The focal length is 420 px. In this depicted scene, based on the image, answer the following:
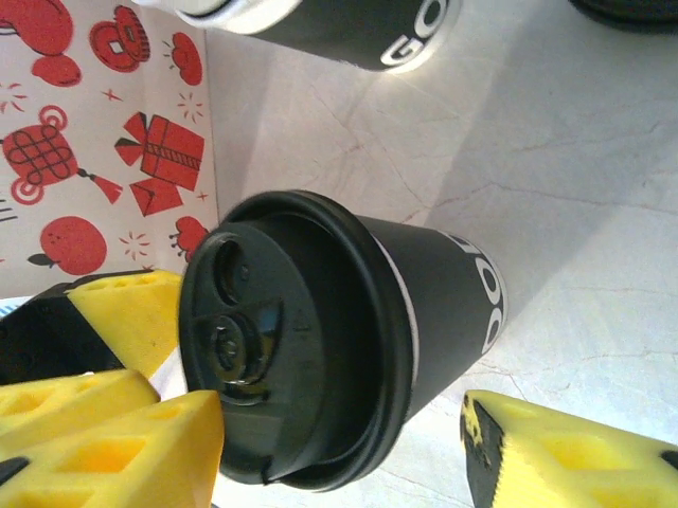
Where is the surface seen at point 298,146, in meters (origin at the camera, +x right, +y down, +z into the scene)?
(-0.024, -0.072, 0.274)

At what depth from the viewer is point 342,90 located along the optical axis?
0.805 ft

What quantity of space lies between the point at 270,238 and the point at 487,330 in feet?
0.337

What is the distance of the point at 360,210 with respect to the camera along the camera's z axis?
240mm

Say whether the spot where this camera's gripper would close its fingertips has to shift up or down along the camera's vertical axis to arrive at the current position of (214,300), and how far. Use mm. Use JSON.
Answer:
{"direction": "up", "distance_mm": 22}

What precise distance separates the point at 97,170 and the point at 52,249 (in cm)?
5.9

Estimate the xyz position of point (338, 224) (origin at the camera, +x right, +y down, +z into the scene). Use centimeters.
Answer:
(0.1, -0.8, 10.6)

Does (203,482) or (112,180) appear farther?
(112,180)

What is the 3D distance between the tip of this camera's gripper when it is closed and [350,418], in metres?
0.006

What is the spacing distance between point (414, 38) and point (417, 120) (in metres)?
0.039

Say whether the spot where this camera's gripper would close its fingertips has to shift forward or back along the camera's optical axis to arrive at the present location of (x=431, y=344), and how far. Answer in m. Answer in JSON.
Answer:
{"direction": "forward", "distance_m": 0.020}

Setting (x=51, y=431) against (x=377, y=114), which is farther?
(x=377, y=114)

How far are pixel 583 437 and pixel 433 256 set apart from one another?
7.5 cm

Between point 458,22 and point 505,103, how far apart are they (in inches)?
1.90

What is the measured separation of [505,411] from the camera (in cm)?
7.7

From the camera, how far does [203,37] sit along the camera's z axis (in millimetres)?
344

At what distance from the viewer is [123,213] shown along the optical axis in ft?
0.942

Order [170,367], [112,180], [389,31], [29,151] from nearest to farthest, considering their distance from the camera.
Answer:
[389,31] < [29,151] < [112,180] < [170,367]

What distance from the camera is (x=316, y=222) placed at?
4.41 inches

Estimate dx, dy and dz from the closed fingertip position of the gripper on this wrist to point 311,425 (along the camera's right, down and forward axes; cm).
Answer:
(-0.6, 0.3, 0.1)

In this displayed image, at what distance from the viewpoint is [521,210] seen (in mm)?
179

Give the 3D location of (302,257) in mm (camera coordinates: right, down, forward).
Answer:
(-8, 1, 100)

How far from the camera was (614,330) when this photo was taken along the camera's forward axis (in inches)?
6.20

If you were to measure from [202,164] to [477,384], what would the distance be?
25.8cm

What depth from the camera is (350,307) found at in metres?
0.097

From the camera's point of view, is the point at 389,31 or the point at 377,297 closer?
the point at 377,297

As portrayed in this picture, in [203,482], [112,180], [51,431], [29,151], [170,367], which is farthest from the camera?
[170,367]
